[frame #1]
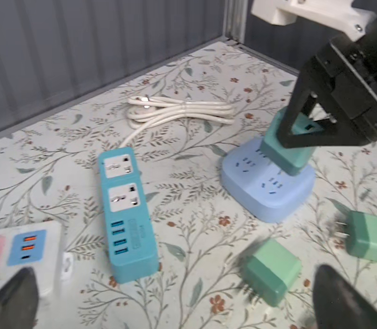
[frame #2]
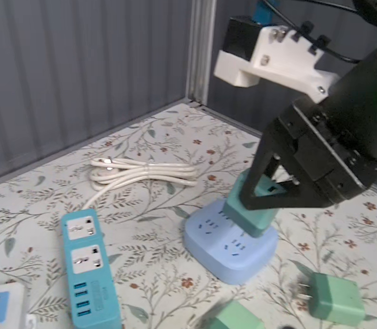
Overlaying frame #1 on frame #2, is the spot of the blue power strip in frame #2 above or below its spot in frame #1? below
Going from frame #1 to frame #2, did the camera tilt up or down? up
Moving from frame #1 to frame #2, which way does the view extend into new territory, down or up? up
